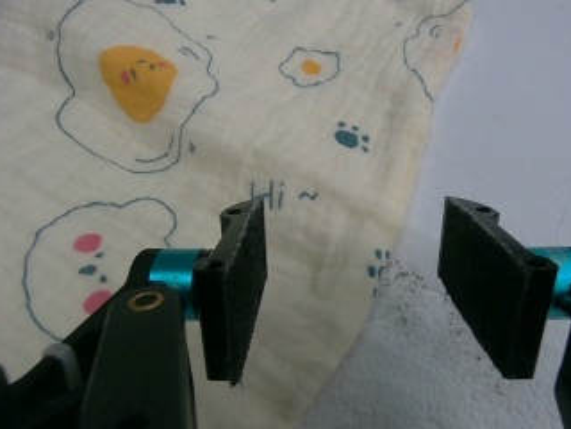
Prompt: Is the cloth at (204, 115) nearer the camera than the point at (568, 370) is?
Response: No.

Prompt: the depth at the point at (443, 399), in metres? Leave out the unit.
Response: 0.108

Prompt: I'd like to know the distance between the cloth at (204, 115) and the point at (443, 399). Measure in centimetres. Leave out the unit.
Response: 13.9

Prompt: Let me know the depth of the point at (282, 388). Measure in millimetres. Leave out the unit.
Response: 111

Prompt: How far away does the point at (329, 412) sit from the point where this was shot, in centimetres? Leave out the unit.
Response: 10.8

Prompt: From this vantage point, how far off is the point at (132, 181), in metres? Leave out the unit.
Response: 0.151

